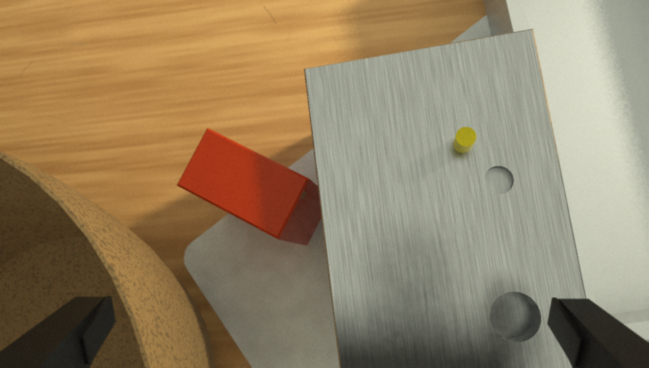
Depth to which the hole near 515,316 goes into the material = 10 millimetres
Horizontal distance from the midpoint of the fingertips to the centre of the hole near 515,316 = 49 millimetres
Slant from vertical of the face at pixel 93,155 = 90°
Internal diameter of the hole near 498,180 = 9 millimetres
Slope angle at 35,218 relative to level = 72°
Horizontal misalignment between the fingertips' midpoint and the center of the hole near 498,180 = 58 millimetres
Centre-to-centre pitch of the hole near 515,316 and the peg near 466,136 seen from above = 55 millimetres
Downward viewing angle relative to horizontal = 78°
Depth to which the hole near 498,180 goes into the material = 3 millimetres
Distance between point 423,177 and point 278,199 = 51 millimetres
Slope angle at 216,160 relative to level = 0°
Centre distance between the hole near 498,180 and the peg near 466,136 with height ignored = 16 millimetres
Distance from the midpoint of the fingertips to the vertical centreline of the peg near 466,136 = 60 millimetres
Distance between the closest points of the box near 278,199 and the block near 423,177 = 4 millimetres
